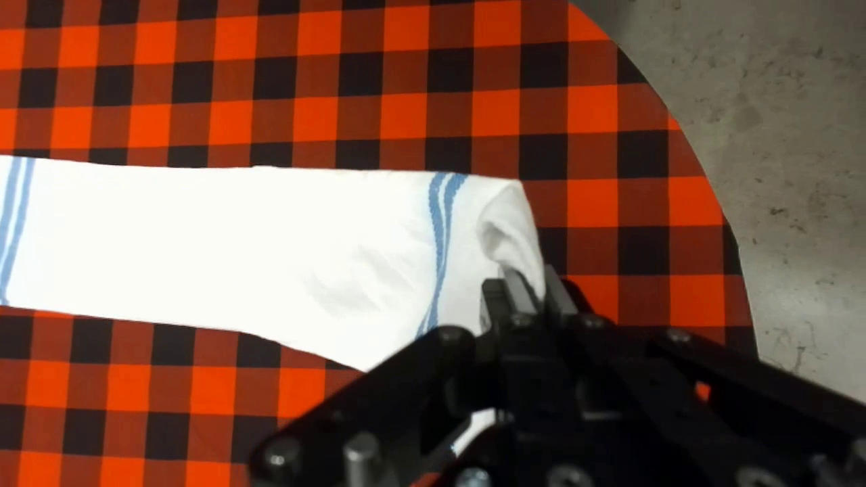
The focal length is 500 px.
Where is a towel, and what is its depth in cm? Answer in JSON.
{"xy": [217, 244], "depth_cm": 44.2}
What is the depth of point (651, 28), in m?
1.173
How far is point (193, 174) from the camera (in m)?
0.453
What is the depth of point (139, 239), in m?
0.453
